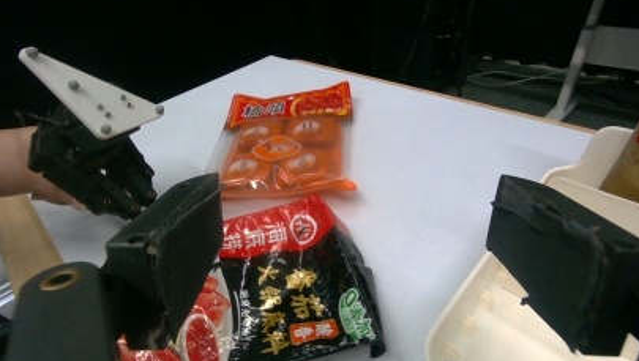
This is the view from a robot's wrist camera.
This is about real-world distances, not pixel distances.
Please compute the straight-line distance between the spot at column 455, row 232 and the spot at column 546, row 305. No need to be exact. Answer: 25 cm.
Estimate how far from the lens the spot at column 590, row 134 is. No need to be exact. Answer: 40 cm.
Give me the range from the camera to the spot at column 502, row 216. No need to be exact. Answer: 9 cm.
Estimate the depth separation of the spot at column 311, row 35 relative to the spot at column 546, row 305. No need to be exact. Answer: 152 cm.
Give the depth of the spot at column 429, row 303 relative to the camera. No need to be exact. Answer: 26 cm.
